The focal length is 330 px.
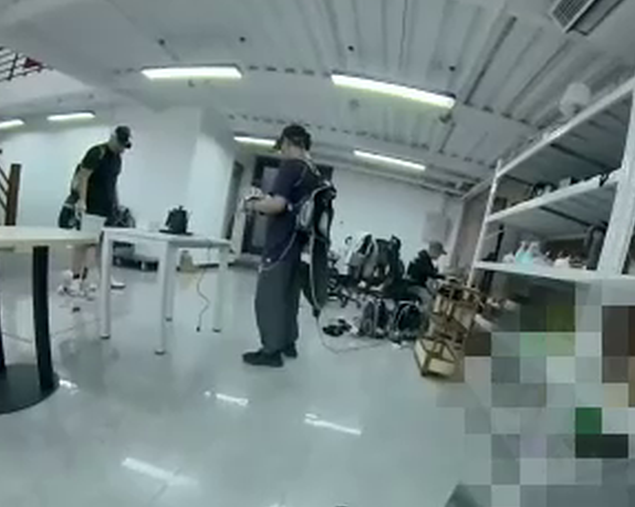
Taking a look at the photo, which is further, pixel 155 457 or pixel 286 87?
pixel 286 87

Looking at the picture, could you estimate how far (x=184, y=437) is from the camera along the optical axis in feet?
4.129

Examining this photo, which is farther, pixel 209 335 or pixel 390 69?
pixel 390 69

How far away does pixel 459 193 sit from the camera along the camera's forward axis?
551.4 cm

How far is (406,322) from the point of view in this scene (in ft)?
12.288

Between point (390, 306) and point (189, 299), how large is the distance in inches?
90.10

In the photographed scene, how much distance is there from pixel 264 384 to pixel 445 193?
15.812 feet

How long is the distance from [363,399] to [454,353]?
47.73 inches

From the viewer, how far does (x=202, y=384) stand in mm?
1790

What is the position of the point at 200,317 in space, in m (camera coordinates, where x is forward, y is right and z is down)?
(3.116, -1.102, 0.554)

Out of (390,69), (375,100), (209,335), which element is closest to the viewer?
(209,335)

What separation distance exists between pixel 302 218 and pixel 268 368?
3.291 ft

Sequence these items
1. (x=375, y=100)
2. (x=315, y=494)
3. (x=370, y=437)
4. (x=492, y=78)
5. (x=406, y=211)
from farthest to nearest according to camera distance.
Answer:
1. (x=406, y=211)
2. (x=375, y=100)
3. (x=492, y=78)
4. (x=370, y=437)
5. (x=315, y=494)

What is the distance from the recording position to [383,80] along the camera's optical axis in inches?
129.70

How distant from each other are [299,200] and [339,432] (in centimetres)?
143.1

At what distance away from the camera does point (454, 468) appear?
4.013 ft

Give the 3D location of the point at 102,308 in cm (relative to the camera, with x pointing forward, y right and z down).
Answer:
(223.3, -150.3, 29.9)

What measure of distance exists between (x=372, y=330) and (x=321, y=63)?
3069 millimetres

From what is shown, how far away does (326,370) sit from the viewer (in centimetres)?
228.5

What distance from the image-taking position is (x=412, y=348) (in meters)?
3.310

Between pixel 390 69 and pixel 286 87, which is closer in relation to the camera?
pixel 390 69

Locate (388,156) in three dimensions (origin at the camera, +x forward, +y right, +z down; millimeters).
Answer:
(5689, 1123, -1651)

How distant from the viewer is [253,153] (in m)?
6.782
